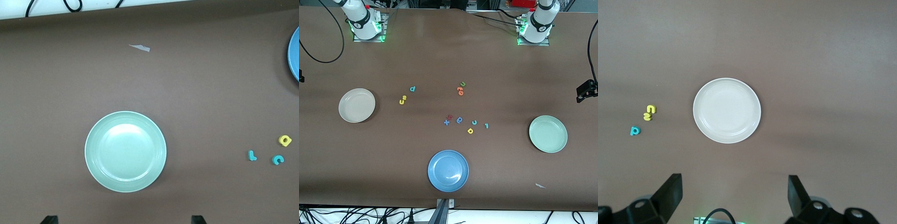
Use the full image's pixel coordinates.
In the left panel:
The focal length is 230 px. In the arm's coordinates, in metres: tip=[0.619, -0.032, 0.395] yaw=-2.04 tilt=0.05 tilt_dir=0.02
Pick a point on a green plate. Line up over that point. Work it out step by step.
Green plate: at (125, 152)
Going straight down, the gripper lands at: (140, 154)
Offset right in the picture ≈ -0.036 m
Offset up in the picture ≈ 0.004 m
Picture right, in the arm's axes = (cos(yaw), sin(yaw)) = (cos(-2.04), sin(-2.04)) = (-0.452, -0.892)
Picture up, in the arm's axes = (-sin(yaw), cos(yaw)) = (0.892, -0.452)
Move = offset right × picture right + offset up × picture up = -0.036 × (-0.452, -0.892) + 0.004 × (0.892, -0.452) = (0.020, 0.030) m
New position = tip + move = (0.619, -0.032) + (0.020, 0.030) = (0.639, -0.002) m
Distance to move = √(0.020² + 0.030²) = 0.036 m
Already lined up (within 0.02 m)? 0.036 ≥ 0.02, so no
